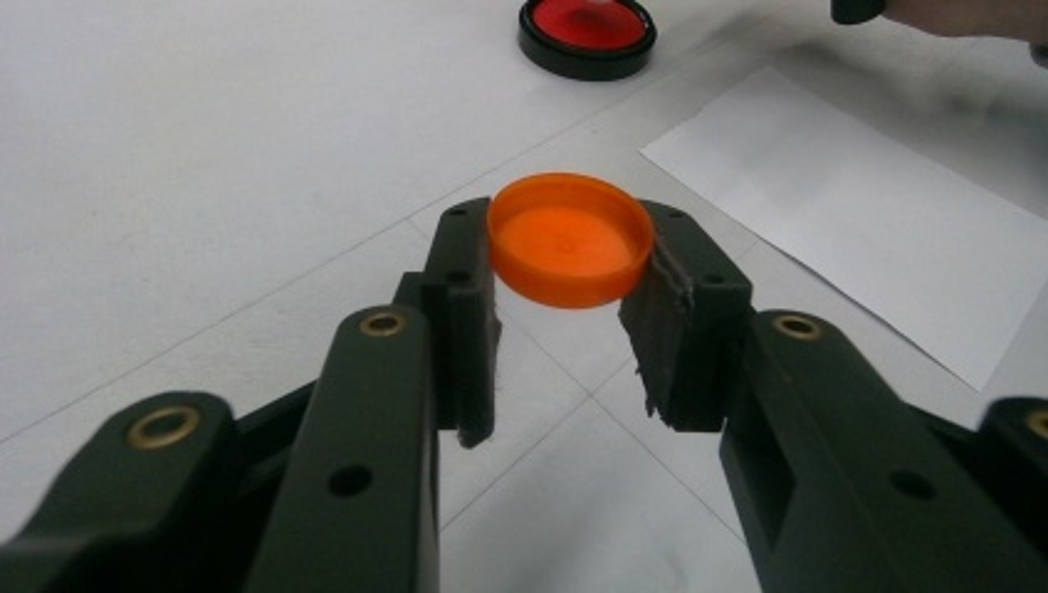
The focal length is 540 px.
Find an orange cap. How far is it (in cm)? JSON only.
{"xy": [569, 228], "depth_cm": 11.0}
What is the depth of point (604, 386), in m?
0.164
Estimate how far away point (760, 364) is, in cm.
7.5
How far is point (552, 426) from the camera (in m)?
0.156
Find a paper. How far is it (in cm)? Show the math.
Location: (930, 248)
Edges: (717, 99), (1025, 315)
Size in pixels = sqrt((1025 - 717)**2 + (315 - 99)**2) = 376 px
True size ~ 15.0 cm
Depth = focal length * true size / size in pixels = 540 * 15.0 / 376 = 21.5 cm
